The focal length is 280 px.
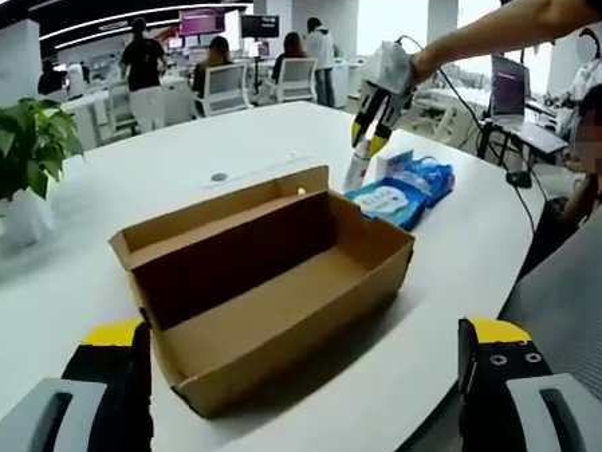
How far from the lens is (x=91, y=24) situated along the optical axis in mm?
3595

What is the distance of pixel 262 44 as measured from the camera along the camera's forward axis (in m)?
3.52

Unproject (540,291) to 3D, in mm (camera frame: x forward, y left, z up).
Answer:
(273, -321, -99)

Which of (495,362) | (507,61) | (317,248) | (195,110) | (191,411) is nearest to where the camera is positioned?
(495,362)

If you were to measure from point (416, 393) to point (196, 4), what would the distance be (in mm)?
7548

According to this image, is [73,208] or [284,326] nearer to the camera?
[284,326]

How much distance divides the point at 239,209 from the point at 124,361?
1.416 feet

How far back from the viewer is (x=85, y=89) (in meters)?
3.57

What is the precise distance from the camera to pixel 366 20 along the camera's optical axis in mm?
4560

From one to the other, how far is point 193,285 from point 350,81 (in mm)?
4980

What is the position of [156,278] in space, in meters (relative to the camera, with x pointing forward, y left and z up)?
(0.287, 0.162, -0.062)

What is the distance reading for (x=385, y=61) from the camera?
1.131 ft

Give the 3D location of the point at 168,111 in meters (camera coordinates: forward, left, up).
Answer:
(2.734, 1.498, 1.238)

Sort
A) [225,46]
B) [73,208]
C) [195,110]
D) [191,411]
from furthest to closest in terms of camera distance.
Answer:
[195,110] → [225,46] → [73,208] → [191,411]

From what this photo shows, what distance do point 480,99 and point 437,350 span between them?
8.262 ft

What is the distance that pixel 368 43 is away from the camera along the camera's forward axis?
4802 mm

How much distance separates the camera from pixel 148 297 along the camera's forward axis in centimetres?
28.5

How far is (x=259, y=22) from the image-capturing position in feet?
10.46

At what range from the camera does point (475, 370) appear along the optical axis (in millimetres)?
69

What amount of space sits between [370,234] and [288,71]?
3.04 m

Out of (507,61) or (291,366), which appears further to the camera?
(507,61)

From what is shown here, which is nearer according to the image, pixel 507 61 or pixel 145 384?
pixel 145 384

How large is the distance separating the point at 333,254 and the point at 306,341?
18.8 centimetres
